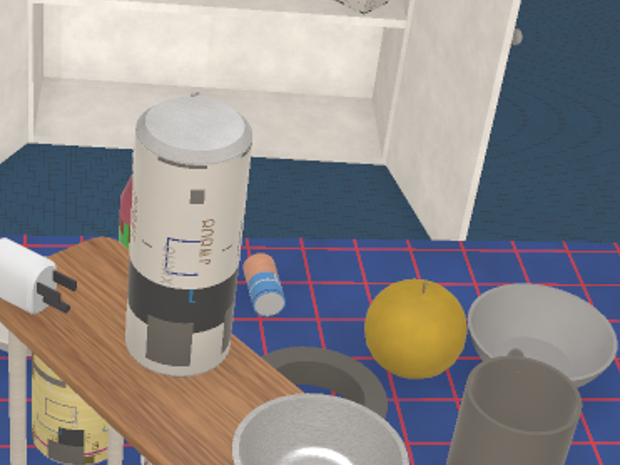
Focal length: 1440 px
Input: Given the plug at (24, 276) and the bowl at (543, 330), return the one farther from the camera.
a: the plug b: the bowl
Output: b: the bowl
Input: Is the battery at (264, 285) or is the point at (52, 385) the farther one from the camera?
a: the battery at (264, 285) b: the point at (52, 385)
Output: a: the battery at (264, 285)
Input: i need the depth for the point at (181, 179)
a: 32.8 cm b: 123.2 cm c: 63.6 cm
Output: c: 63.6 cm
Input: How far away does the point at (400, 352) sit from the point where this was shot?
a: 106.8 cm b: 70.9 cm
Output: a: 106.8 cm
